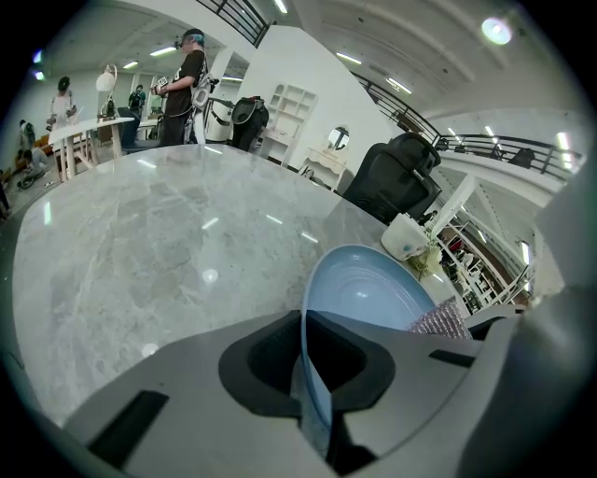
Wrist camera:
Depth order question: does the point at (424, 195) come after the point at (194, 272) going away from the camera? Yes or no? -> Yes
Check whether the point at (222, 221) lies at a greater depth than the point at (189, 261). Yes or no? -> Yes
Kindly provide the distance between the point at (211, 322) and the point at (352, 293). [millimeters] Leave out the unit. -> 146
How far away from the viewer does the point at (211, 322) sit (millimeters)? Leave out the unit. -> 87
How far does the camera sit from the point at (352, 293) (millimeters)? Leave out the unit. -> 157
